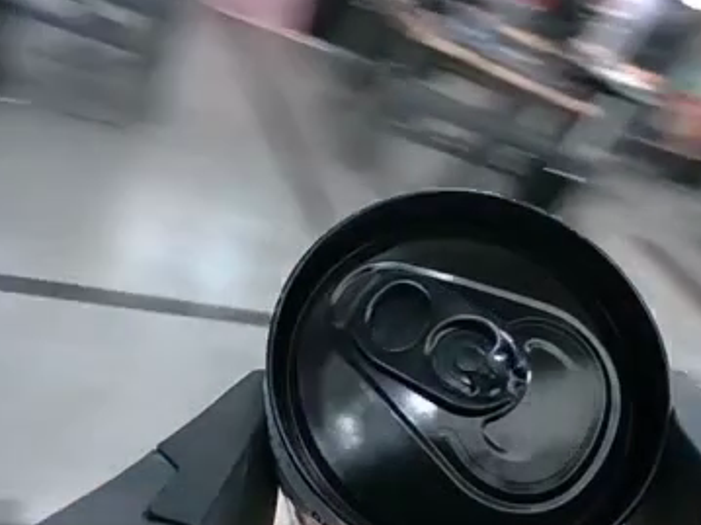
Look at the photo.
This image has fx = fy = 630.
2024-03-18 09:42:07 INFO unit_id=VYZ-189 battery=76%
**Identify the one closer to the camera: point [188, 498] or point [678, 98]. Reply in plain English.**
Looking at point [188, 498] and point [678, 98], the camera sits closer to point [188, 498].

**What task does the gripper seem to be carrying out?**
It seems to be holding a drink can and moving it over the floor.

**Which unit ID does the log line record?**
The log line records the unit ID VYZ-189.

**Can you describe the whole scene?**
A black can with an unopened pull-tab lid is seen from above in the foreground, with dark gripper parts on either side of it. Behind it is a pale floor with darker lines, and the cluttered background at the top is blurred by motion.

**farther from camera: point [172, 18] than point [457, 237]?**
Yes.

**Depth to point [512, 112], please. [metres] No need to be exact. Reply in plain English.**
The distance between the lens and point [512, 112] is 3.9 metres.

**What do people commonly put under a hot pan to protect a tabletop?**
A trivet

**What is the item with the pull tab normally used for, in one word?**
Drinking

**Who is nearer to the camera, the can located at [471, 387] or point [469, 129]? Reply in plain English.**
The nearer to the camera, of the can located at [471, 387] and point [469, 129], is the can located at [471, 387].

